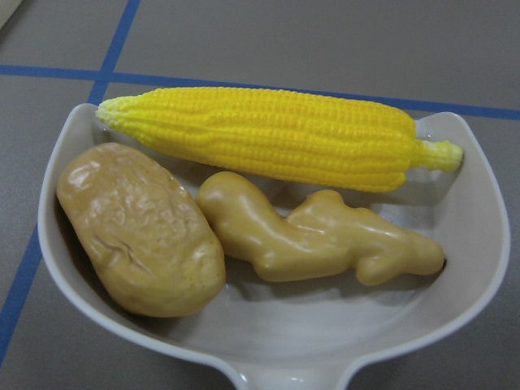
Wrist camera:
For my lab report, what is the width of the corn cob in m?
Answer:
0.05
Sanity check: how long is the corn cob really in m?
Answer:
0.20
